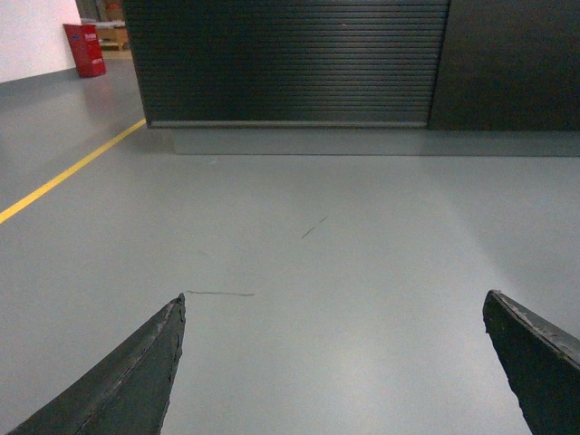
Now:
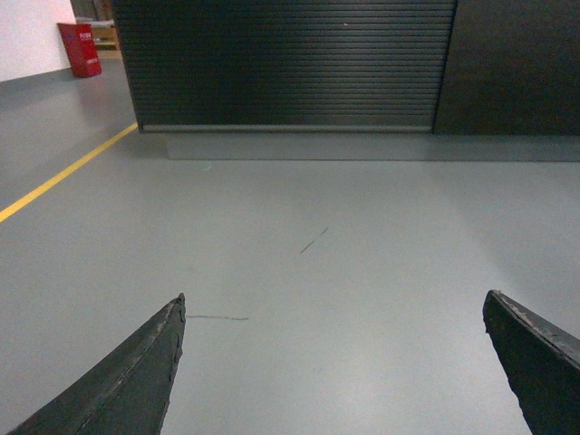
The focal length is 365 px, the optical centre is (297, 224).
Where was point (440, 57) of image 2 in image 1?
[435, 56]
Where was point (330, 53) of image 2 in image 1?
[329, 51]
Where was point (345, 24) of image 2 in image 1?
[344, 25]
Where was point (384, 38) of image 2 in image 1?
[381, 38]
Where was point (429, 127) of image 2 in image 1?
[424, 123]
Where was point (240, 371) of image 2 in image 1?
[246, 342]
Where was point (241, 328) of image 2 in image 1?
[246, 306]
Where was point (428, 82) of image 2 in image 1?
[422, 80]
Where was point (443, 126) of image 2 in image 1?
[437, 122]
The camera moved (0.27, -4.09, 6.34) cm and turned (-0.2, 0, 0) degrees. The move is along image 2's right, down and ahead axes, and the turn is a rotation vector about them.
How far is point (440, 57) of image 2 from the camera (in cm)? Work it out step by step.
Match in image 1: (435, 56)
Lens distortion: small
With the camera's turn undone = (435, 56) rotated by (0.2, 0, 0) degrees = (435, 54)
Disparity in x = 435 - 440 = -5 px, too small to triangulate
Depth by eye ~ 143.4 cm
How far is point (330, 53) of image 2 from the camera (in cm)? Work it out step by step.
Match in image 1: (329, 51)
Lens distortion: small
With the camera's turn undone = (329, 51) rotated by (0.2, 0, 0) degrees = (329, 49)
Disparity in y = 49 - 53 = -4 px, too small to triangulate
Depth by eye ~ 143.8 cm
